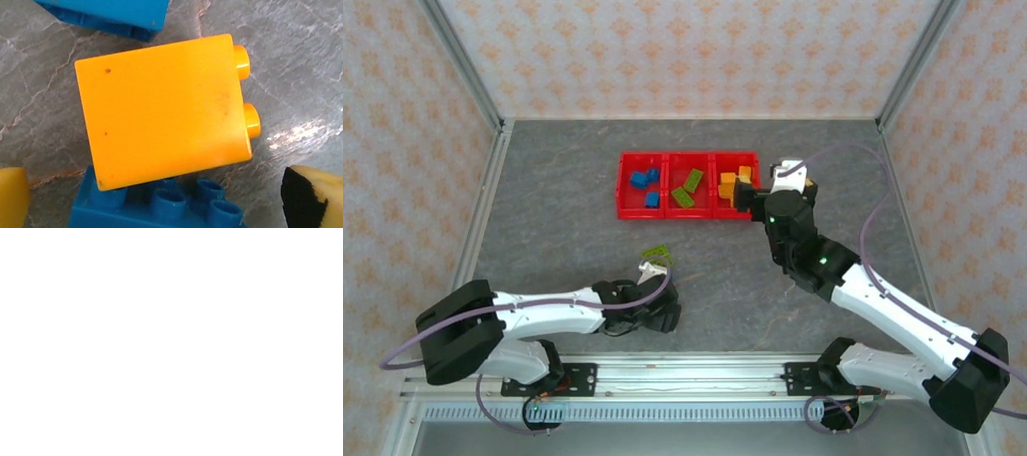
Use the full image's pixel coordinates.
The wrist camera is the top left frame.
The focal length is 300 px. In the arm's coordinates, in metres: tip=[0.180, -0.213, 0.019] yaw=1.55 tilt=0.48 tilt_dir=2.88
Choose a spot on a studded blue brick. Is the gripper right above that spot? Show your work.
Studded blue brick: at (163, 220)
Where the gripper would land: (151, 183)
Gap right in the image ≈ 0.001 m
Gap up in the image ≈ -0.003 m
Image right, in the arm's axes = (cos(yaw), sin(yaw)) = (cos(1.55), sin(1.55)) = (0.021, 1.000)
Image up, in the arm's axes = (-sin(yaw), cos(yaw)) = (-1.000, 0.021)
Move = gap right · image right + gap up · image up = 0.001 · (0.021, 1.000) + (-0.003) · (-1.000, 0.021) = (0.003, 0.001) m
Goal = tip + move = (0.180, -0.213) + (0.003, 0.001) = (0.183, -0.212) m
Distance to move = √(0.003² + 0.001²) = 0.003 m
Lined up (within 0.02 m)? 0.003 < 0.02, so yes
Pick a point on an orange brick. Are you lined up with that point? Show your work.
Orange brick: at (163, 111)
Where the gripper would land: (151, 183)
Gap right in the image ≈ 0.001 m
Gap up in the image ≈ 0.025 m
Image right, in the arm's axes = (cos(yaw), sin(yaw)) = (cos(1.55), sin(1.55)) = (0.021, 1.000)
Image up, in the arm's axes = (-sin(yaw), cos(yaw)) = (-1.000, 0.021)
Move = gap right · image right + gap up · image up = 0.001 · (0.021, 1.000) + 0.025 · (-1.000, 0.021) = (-0.025, 0.002) m
Goal = tip + move = (0.180, -0.213) + (-0.025, 0.002) = (0.155, -0.211) m
Distance to move = √((-0.025)² + 0.002²) = 0.025 m
Lined up (within 0.02 m)? 0.025 ≥ 0.02, so no
